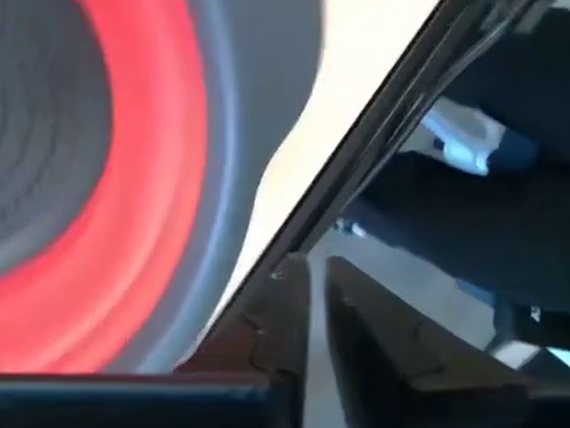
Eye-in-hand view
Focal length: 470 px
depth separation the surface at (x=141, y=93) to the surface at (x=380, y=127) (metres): 0.051
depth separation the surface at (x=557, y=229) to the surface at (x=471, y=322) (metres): 0.894
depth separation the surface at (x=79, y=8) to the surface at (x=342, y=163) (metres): 0.070
